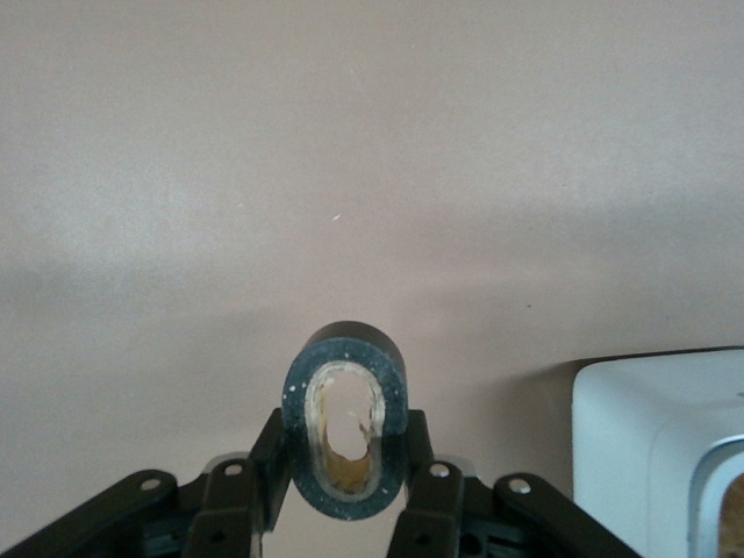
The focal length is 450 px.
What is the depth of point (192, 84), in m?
0.258
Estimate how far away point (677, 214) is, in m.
0.273
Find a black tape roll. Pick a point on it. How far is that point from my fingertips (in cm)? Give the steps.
Where the fingertips would meet: at (347, 454), depth ≈ 16.4 cm
Black tape roll: at (344, 488), depth ≈ 14.3 cm
Forward = object depth - fingertip depth = 14.3 - 16.4 = -2.1 cm
Right of the fingertips ≈ 0.0 cm
Down from the fingertips ≈ 0.3 cm
Distance = √(forward² + right² + down²) = √((-2.1)² + 0.0² + 0.3²) = 2.1 cm
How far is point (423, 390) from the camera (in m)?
0.284
